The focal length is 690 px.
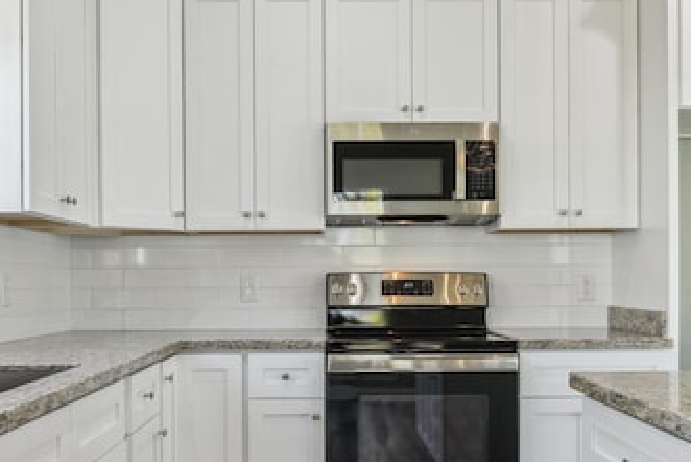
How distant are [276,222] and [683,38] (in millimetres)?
1727

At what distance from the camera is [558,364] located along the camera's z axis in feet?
8.70

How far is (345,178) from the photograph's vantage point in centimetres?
283

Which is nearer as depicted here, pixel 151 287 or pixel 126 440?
pixel 126 440

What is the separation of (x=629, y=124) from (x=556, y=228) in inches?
20.4

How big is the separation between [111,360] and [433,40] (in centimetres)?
185

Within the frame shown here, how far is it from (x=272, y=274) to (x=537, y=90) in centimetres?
140

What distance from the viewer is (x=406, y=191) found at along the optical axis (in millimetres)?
2851

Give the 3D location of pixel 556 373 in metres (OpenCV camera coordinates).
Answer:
(0.82, 0.56, 2.65)

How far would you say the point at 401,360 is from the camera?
2517 mm

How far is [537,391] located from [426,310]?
2.07 ft

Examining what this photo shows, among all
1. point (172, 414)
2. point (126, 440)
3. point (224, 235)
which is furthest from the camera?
point (224, 235)

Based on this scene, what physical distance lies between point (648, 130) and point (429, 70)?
0.92 m

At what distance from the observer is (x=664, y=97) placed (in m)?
2.69

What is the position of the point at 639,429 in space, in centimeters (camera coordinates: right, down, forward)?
(57, 39, 132)

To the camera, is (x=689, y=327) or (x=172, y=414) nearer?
(x=172, y=414)

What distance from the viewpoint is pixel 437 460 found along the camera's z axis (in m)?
2.52

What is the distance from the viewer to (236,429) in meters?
2.59

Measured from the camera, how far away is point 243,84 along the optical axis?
2.90 metres

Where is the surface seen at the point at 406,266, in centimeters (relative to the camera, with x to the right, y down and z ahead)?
(28, 17, 315)

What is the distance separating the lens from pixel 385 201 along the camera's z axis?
2.84 metres

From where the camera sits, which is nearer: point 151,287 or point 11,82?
point 11,82

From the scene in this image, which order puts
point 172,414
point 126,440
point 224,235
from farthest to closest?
point 224,235
point 172,414
point 126,440
